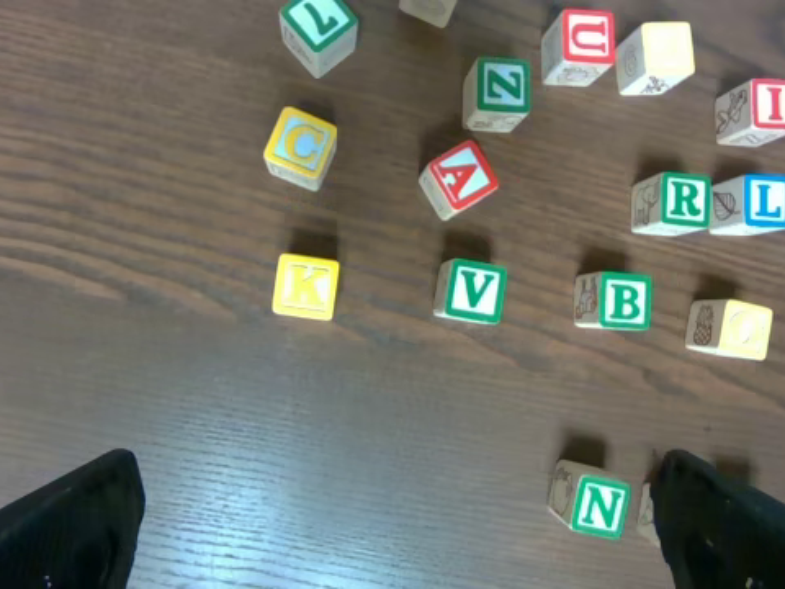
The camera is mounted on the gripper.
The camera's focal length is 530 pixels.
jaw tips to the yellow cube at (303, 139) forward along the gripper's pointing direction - 0.20 m
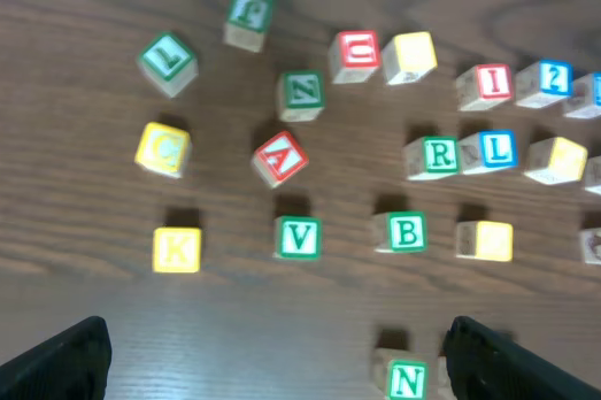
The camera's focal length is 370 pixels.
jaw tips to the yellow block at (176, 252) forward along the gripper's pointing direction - 0.15 m
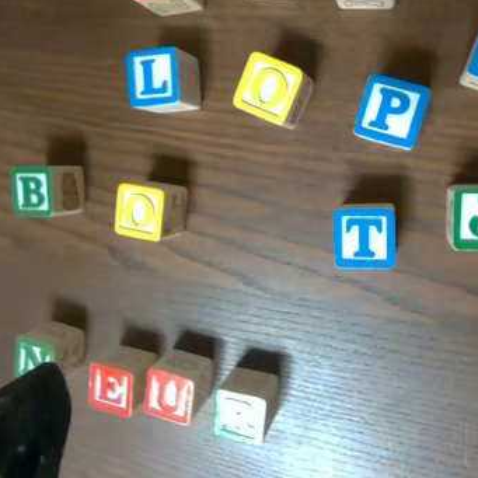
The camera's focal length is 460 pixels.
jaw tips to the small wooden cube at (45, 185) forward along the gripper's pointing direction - 0.18 m
